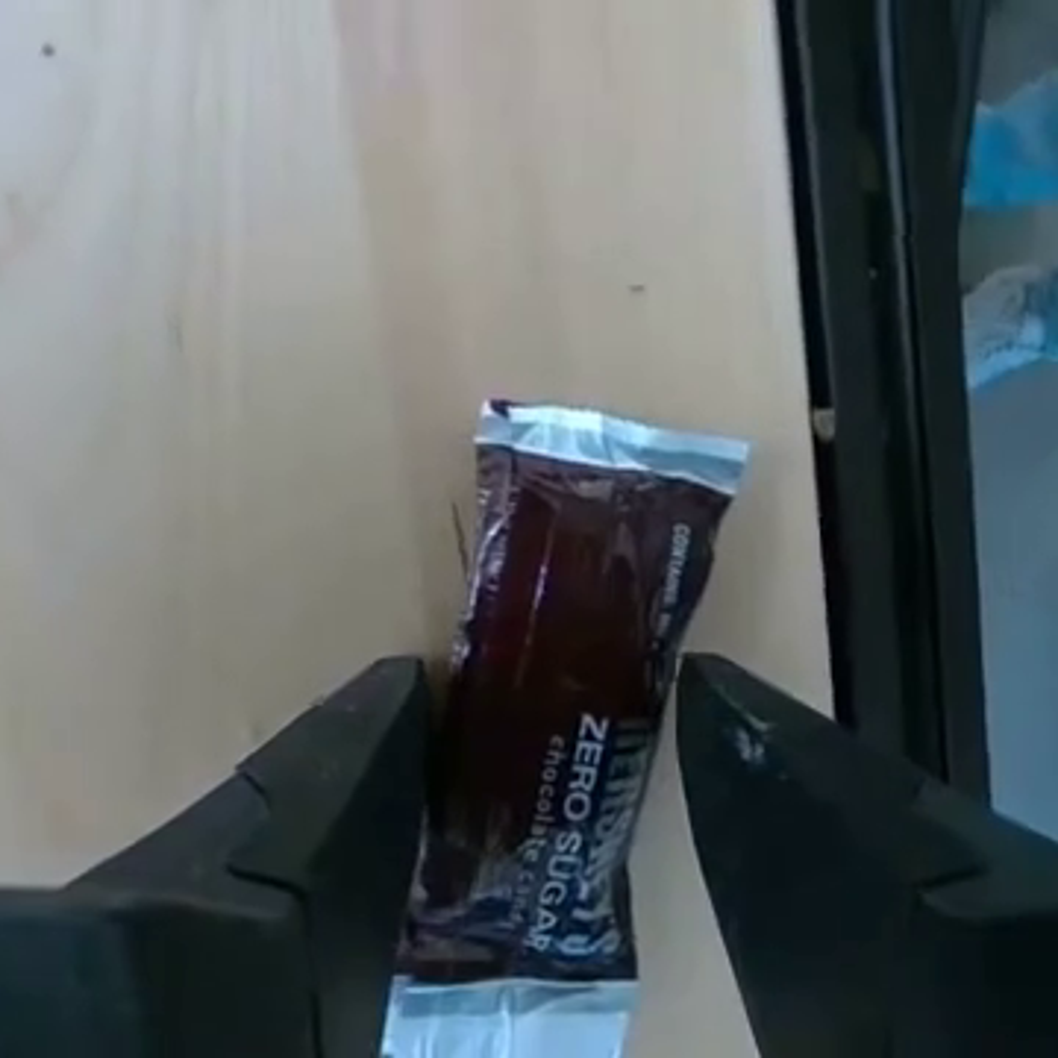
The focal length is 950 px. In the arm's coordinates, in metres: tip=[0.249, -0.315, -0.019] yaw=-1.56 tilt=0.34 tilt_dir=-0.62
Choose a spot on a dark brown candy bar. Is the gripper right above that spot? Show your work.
Dark brown candy bar: pixel (559, 706)
Spot straight below the gripper: (558, 702)
Gap right in the image: about -0.004 m
Gap up in the image: about 0.003 m
Image right, in the arm's axes = (cos(yaw), sin(yaw)) = (cos(-1.56), sin(-1.56)) = (0.011, -1.000)
Image up, in the arm's axes = (-sin(yaw), cos(yaw)) = (1.000, 0.011)
Move = gap right * image right + gap up * image up = -0.004 * (0.011, -1.000) + 0.003 * (1.000, 0.011) = (0.003, 0.004) m
Goal = tip + move = (0.249, -0.315) + (0.003, 0.004) = (0.252, -0.311) m
Distance to move = sqrt(0.003^2 + 0.004^2) = 0.005 m
Lined up (within 0.02 m)? 0.005 < 0.02, so yes
